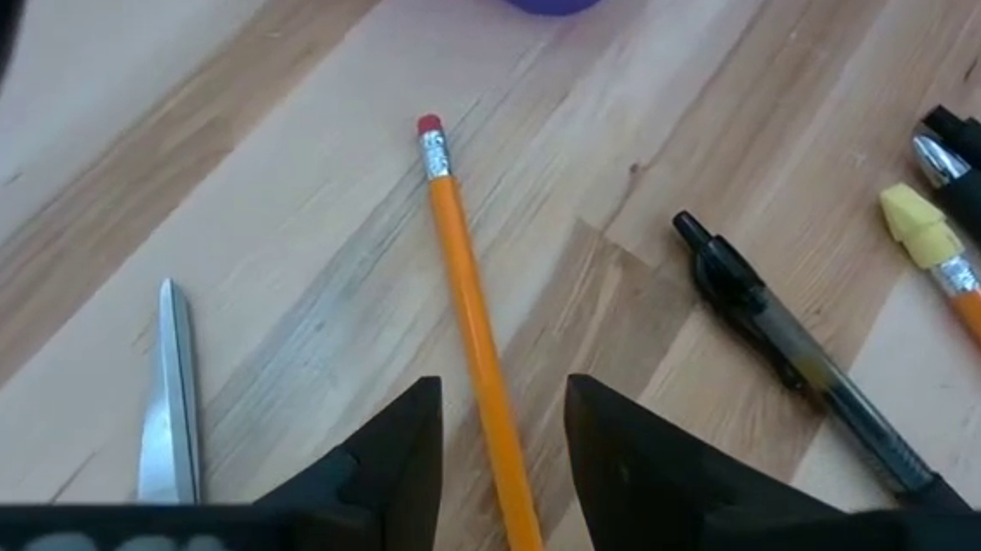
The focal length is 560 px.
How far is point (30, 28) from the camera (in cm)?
16.0
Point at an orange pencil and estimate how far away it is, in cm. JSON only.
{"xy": [500, 434], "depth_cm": 13.5}
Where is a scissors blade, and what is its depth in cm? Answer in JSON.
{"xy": [168, 470], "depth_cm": 12.8}
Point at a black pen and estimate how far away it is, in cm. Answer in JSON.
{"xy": [746, 305], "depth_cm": 14.5}
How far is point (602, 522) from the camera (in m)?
0.088
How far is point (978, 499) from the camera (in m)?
0.141
